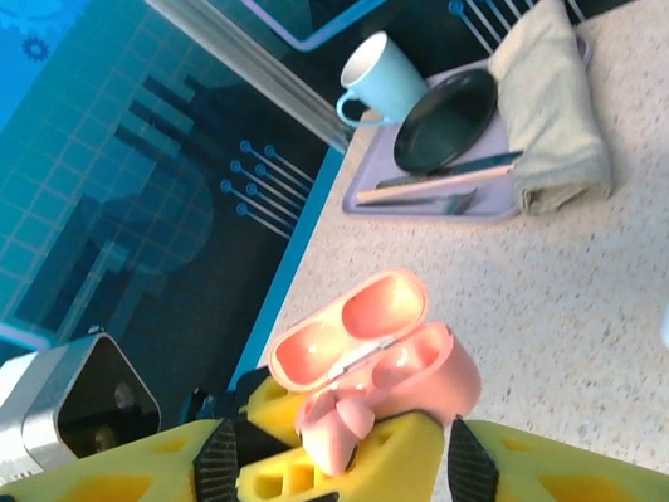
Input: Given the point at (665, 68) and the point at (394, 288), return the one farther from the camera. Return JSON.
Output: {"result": "point at (665, 68)"}
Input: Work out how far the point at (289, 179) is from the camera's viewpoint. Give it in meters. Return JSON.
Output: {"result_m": 0.829}
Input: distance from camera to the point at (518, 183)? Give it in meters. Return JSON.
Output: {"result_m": 0.435}
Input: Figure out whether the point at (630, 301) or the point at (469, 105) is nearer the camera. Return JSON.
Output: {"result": "point at (630, 301)"}
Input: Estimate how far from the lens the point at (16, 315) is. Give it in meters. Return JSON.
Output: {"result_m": 0.590}
